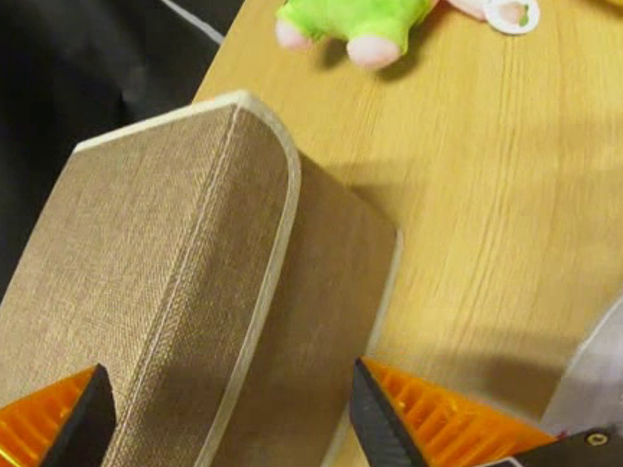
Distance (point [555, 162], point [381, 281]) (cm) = 15.8
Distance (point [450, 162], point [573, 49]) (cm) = 14.5
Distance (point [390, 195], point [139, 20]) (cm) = 80.0
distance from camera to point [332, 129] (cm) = 44.0
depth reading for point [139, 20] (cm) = 86.0
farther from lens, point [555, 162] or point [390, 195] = point [390, 195]
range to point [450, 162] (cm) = 35.1
